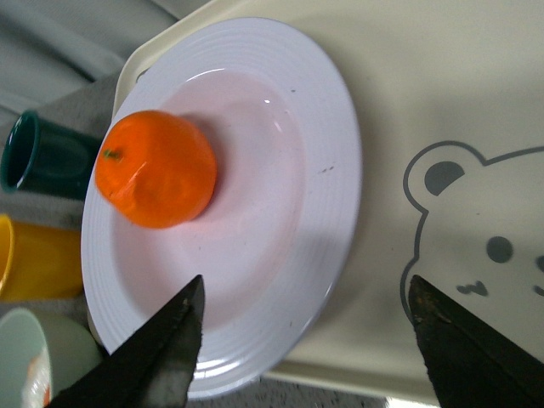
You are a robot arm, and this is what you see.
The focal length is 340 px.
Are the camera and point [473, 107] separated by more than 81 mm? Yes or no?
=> Yes.
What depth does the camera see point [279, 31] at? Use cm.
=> 19.0 cm.
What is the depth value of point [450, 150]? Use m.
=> 0.147 m.
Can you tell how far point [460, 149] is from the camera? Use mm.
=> 145 mm.
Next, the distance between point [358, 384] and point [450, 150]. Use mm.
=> 110 mm.
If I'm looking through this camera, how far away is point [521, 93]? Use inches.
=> 5.3 in.
